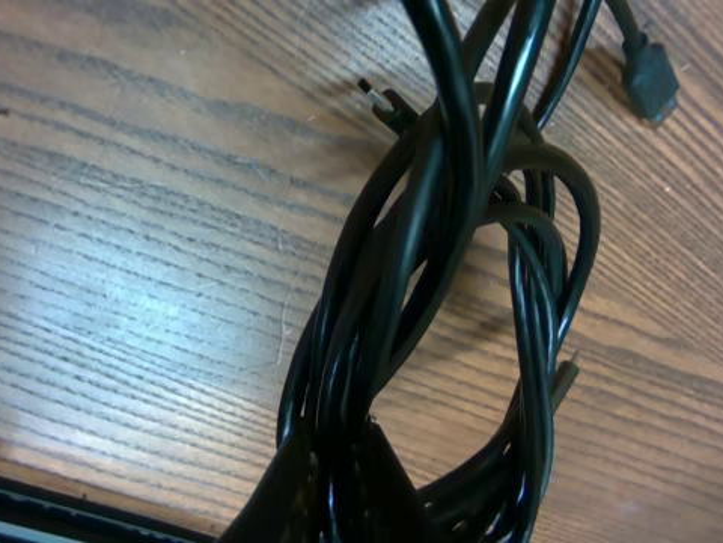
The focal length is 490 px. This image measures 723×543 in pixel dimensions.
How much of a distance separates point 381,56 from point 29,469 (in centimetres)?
22.4

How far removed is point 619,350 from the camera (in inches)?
9.06

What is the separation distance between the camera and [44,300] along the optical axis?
0.579ft

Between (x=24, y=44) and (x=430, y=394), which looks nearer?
(x=24, y=44)

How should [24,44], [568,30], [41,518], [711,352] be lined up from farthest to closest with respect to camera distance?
[711,352] → [41,518] → [568,30] → [24,44]

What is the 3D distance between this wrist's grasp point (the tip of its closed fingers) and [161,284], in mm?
115

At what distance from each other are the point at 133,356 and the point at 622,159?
0.205 meters

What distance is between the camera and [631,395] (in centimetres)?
24.4

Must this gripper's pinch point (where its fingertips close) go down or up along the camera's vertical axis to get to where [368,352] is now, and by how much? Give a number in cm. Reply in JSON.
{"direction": "up", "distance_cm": 1.9}

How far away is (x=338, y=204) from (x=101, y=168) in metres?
0.081

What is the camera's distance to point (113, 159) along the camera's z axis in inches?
6.27

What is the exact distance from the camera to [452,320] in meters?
0.208

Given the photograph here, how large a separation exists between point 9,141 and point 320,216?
104 millimetres

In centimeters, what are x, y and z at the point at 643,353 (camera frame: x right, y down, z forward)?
(13.2, 3.9, 23.3)

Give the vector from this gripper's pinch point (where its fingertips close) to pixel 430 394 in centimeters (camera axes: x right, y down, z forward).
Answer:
(3.5, 2.2, 12.8)

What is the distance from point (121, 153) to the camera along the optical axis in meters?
0.159

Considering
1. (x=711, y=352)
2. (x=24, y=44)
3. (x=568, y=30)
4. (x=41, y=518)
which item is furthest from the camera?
(x=711, y=352)

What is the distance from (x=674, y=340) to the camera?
232mm

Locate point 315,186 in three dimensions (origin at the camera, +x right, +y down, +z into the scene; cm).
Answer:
(-1.6, -3.0, 17.4)

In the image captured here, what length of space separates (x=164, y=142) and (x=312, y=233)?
2.32 inches

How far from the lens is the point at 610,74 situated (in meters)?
0.173

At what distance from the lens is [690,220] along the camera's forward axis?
0.672 ft

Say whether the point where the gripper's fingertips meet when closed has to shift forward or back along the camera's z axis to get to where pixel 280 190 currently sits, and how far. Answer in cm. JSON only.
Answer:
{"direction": "forward", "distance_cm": 7.8}

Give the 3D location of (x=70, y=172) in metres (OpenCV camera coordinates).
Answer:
(-0.097, -0.033, 0.159)

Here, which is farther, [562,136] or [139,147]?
[562,136]

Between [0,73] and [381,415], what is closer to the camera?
[0,73]
